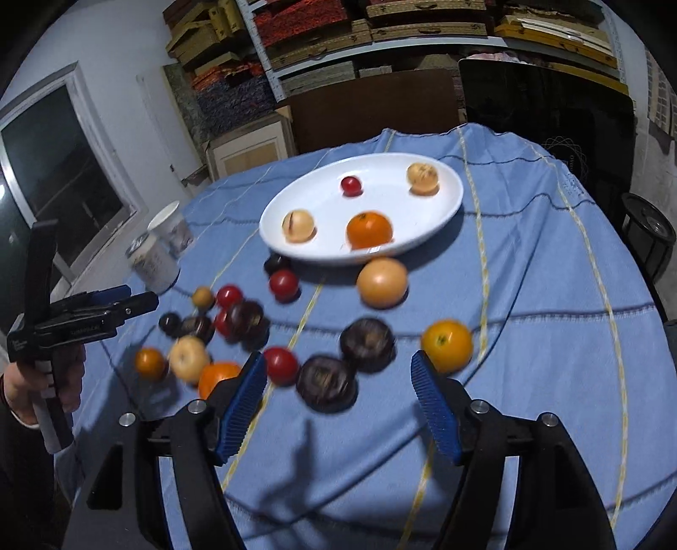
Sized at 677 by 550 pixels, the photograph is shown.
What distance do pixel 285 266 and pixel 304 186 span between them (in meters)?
0.175

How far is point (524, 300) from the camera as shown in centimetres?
17.9

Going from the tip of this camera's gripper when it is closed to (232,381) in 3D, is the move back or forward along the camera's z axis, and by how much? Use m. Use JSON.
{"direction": "back", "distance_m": 0.041}

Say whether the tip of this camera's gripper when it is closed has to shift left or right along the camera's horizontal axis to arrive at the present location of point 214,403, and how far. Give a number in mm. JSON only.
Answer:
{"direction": "left", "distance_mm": 44}

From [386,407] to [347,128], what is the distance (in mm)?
1299

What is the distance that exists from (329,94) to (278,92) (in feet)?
0.988

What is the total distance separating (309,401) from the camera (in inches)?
6.58

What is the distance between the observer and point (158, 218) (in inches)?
15.07

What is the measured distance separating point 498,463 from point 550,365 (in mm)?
144

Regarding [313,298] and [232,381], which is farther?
[313,298]

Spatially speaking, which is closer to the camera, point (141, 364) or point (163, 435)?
point (163, 435)

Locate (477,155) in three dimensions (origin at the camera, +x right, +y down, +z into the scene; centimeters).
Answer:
(24.4, -23.6, 37.2)

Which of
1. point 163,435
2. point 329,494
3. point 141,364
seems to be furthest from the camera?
point 141,364

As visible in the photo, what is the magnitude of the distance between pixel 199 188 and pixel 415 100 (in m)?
1.373

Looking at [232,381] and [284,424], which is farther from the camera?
[284,424]

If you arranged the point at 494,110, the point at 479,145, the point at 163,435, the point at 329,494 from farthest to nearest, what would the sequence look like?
the point at 494,110 → the point at 479,145 → the point at 329,494 → the point at 163,435

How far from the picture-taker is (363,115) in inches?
41.51

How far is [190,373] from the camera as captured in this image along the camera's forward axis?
0.198 metres

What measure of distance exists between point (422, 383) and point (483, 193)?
0.302 meters

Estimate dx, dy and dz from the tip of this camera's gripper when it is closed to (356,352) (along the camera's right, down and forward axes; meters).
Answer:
(0.010, 0.008, 0.047)

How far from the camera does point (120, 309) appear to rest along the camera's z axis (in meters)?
0.159

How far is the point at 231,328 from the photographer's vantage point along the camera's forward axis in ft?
0.693

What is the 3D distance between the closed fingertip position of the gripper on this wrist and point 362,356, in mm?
49

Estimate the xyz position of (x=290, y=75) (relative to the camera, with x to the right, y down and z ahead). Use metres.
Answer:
(-0.260, -1.113, 1.005)

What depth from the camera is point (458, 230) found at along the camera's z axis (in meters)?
0.261

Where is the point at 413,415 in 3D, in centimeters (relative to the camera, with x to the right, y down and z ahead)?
(4.7, 8.1, 14.7)

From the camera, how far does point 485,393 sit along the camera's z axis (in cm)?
14.6
